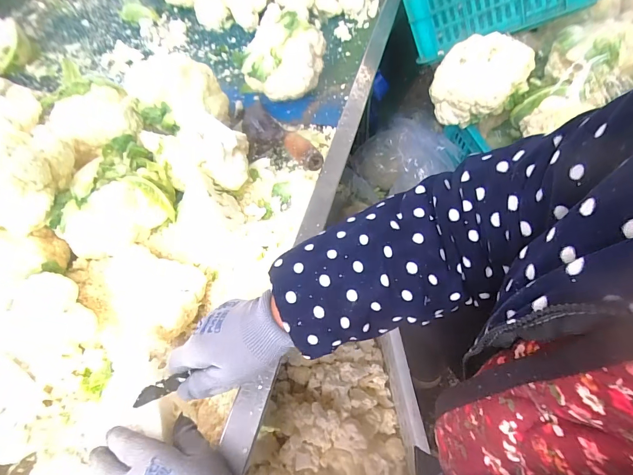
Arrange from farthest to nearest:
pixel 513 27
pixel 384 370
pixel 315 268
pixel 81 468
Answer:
pixel 513 27, pixel 384 370, pixel 81 468, pixel 315 268

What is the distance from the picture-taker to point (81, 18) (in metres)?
0.91

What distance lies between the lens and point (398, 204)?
0.32 meters

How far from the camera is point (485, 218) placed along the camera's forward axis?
0.857 feet

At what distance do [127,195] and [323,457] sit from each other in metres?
0.45

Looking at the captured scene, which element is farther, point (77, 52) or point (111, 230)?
point (77, 52)

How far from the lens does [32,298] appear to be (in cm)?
42.6

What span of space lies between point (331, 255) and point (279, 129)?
1.185 ft

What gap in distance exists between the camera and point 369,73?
62.7cm

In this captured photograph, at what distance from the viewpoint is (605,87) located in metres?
0.61

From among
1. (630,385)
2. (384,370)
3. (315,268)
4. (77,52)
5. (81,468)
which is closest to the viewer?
(630,385)

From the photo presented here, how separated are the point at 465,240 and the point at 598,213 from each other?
12.0 centimetres

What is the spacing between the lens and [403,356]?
1.547ft

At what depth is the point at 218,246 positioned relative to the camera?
45.7 cm

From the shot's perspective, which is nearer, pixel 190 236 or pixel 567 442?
pixel 567 442

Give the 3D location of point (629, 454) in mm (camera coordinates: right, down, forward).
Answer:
(130, 91, 143)

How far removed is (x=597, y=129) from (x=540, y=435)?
0.17 m

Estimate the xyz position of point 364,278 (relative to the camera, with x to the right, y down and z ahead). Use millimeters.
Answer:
(39, 33, 279)

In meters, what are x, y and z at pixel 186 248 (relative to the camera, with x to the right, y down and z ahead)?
(-0.178, 0.015, 0.475)

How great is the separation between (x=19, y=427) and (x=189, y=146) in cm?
37.3

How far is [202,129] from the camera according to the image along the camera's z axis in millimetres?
503

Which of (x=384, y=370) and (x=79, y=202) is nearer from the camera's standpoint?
(x=79, y=202)

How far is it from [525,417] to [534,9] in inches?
30.18
